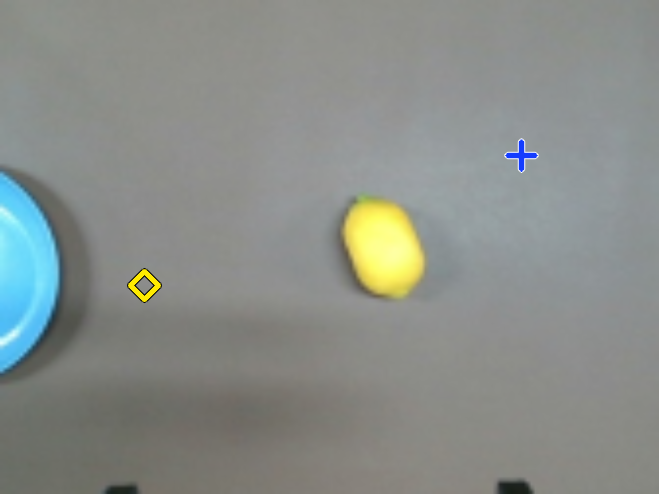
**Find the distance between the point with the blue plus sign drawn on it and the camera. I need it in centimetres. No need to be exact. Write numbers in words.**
fifty-four centimetres

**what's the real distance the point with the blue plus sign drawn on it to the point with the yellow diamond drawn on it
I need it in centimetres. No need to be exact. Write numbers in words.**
thirty-six centimetres

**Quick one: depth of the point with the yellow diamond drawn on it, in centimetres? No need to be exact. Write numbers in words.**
fifty-five centimetres

